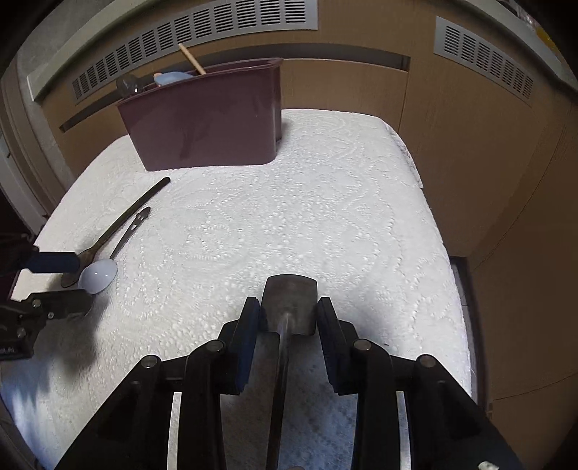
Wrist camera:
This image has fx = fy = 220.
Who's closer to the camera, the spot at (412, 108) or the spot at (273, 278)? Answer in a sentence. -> Between the spot at (412, 108) and the spot at (273, 278), the lens is nearest to the spot at (273, 278).
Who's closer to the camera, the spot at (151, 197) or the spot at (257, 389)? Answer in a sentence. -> Between the spot at (151, 197) and the spot at (257, 389), the lens is nearest to the spot at (257, 389).
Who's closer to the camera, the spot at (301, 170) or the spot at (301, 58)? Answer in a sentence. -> Between the spot at (301, 170) and the spot at (301, 58), the lens is nearest to the spot at (301, 170).
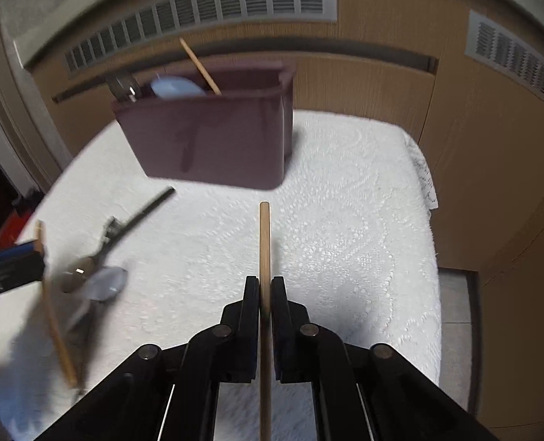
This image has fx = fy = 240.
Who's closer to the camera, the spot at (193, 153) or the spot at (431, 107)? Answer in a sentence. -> Between the spot at (193, 153) and the spot at (431, 107), the lens is nearest to the spot at (193, 153).
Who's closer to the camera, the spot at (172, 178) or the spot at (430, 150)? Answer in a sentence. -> Between the spot at (172, 178) and the spot at (430, 150), the lens is nearest to the spot at (172, 178).
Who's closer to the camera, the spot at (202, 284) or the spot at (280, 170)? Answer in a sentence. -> Between the spot at (202, 284) and the spot at (280, 170), the lens is nearest to the spot at (202, 284).
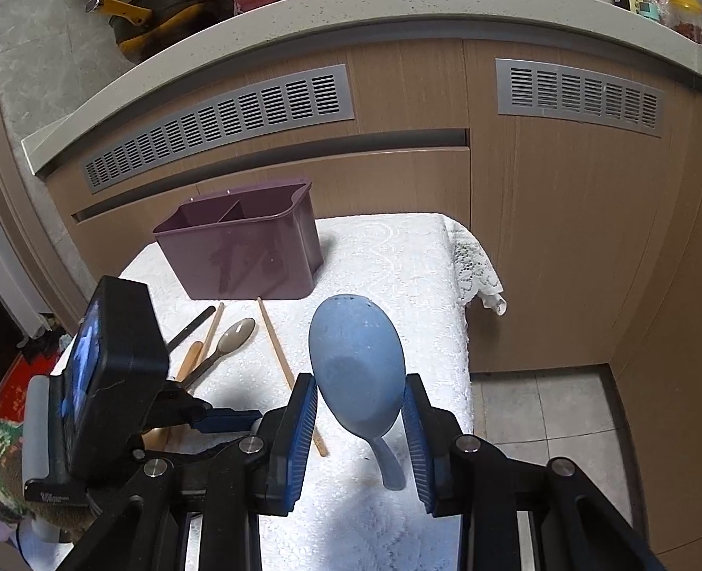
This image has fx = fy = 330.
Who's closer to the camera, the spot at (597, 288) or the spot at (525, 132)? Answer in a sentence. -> Between the spot at (597, 288) and the spot at (525, 132), the lens is nearest to the spot at (525, 132).
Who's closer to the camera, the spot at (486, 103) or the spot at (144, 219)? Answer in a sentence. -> Between the spot at (486, 103) and the spot at (144, 219), the lens is nearest to the spot at (486, 103).
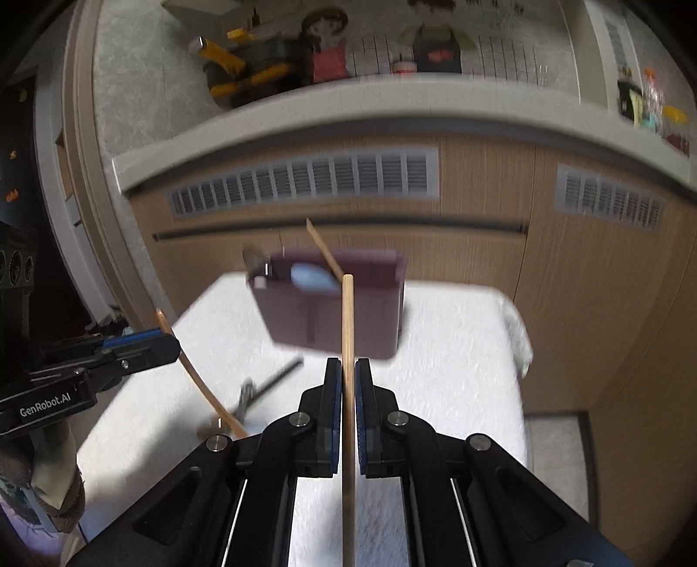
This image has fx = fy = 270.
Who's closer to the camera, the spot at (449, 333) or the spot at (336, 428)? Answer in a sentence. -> Between the spot at (449, 333) and the spot at (336, 428), the lens is nearest to the spot at (336, 428).
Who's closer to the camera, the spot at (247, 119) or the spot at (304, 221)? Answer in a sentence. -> Between the spot at (247, 119) and the spot at (304, 221), the lens is nearest to the spot at (247, 119).
